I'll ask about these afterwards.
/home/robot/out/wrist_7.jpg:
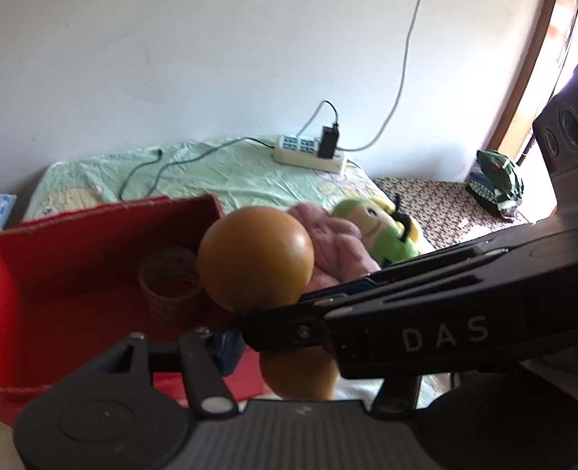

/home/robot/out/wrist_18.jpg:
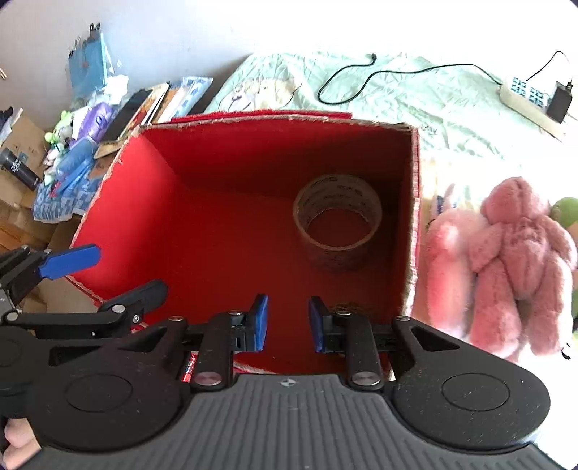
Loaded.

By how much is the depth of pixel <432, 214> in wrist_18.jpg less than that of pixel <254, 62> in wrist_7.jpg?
36.9 cm.
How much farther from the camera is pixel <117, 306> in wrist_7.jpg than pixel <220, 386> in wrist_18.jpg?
28.2 cm.
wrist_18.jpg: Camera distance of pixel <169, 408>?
About 4.3 cm.
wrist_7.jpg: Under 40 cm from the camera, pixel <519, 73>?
No.
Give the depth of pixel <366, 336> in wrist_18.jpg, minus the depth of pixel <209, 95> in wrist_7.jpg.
-56.1 cm.
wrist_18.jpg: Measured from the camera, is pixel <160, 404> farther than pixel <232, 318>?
No.
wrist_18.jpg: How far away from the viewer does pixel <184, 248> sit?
About 28.7 cm.
